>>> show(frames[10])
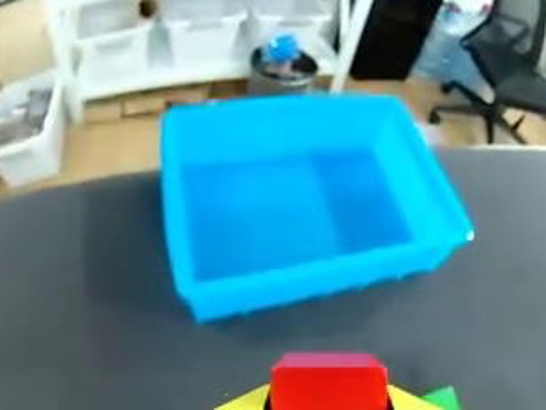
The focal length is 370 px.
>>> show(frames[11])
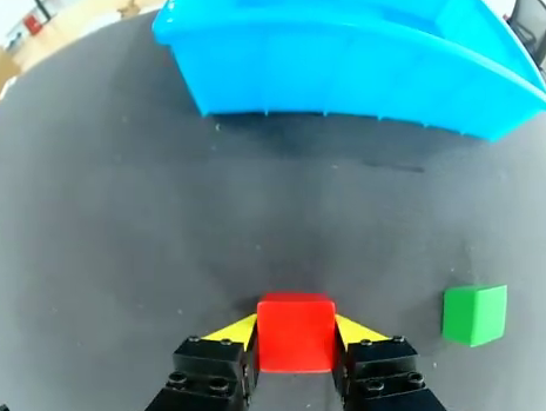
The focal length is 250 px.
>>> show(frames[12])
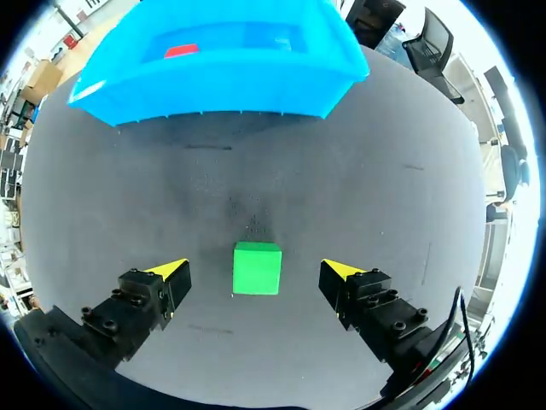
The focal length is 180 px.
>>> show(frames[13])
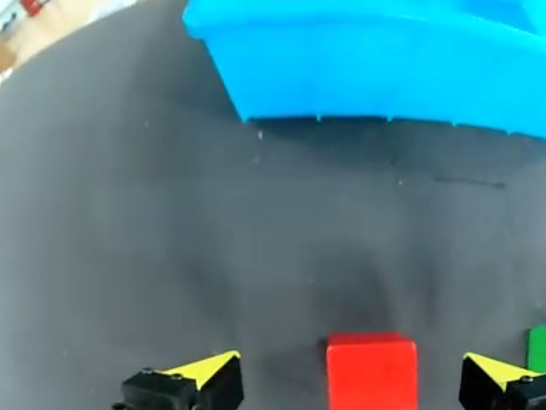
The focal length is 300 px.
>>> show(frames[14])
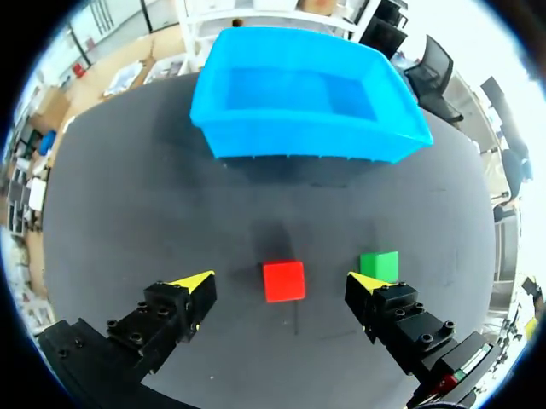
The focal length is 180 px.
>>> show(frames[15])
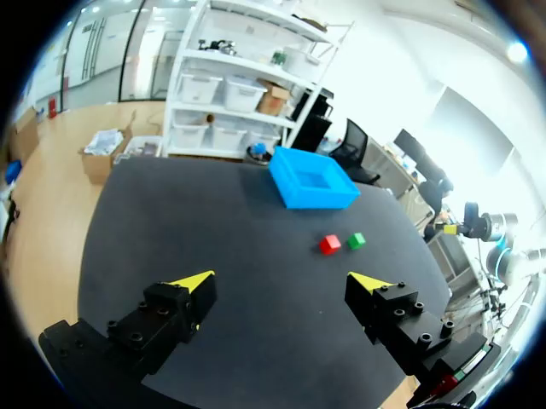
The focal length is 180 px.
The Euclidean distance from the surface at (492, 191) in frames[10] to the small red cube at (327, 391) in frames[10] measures 40.6 centimeters.
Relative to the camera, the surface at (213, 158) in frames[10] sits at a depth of 35.4 centimeters.
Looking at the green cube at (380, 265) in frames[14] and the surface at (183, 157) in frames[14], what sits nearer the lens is the green cube at (380, 265) in frames[14].
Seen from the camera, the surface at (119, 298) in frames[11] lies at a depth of 11.4 centimeters.
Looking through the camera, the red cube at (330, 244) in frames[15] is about 36.1 centimeters away.
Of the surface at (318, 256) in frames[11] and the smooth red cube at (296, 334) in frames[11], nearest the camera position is the smooth red cube at (296, 334) in frames[11].
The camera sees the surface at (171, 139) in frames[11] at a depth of 13.6 centimeters.
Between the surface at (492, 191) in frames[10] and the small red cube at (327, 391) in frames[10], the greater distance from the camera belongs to the surface at (492, 191) in frames[10].
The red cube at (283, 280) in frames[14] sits 12.8 centimeters from the camera.
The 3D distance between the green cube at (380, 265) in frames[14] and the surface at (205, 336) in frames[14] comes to 18.1 centimeters.
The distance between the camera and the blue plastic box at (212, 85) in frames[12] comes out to 9.8 centimeters.
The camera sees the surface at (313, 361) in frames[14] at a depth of 14.1 centimeters.
